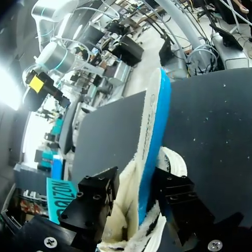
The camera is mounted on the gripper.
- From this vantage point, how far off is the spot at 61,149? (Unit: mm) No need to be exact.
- 1228 mm
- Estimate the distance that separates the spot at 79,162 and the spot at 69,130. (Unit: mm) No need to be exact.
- 728 mm
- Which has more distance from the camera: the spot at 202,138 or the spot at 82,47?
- the spot at 82,47
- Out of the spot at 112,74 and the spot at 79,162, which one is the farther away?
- the spot at 112,74
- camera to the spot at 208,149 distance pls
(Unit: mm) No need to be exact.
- 116 mm
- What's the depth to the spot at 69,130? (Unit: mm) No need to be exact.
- 1100 mm
